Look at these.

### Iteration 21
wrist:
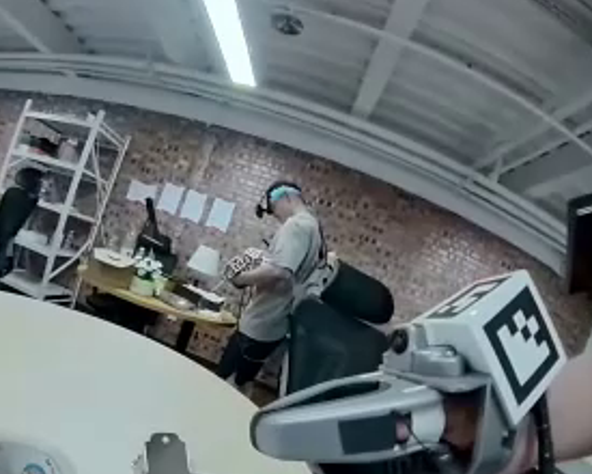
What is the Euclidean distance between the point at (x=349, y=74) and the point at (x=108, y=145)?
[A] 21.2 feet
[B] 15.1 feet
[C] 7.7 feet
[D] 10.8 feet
C


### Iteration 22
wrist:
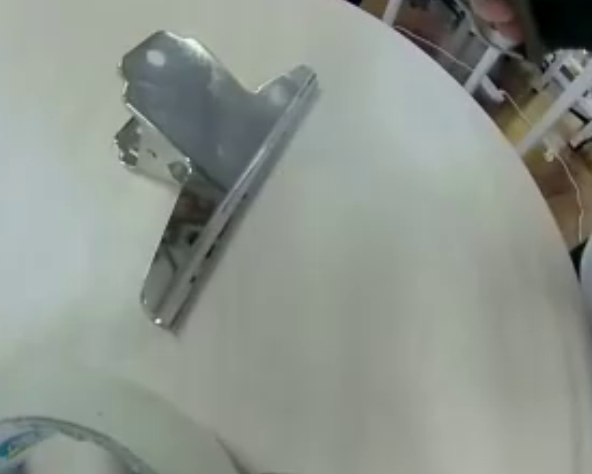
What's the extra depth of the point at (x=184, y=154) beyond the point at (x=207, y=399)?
0.1 feet.

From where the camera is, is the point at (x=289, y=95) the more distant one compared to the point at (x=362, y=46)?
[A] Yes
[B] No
B

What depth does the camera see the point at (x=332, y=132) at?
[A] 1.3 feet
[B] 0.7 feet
B

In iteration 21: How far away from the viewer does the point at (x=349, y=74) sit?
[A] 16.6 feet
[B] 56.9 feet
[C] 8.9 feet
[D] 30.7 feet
C

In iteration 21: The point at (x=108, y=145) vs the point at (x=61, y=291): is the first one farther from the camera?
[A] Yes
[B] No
A

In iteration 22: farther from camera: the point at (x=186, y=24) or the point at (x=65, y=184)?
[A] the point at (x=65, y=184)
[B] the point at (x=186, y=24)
B

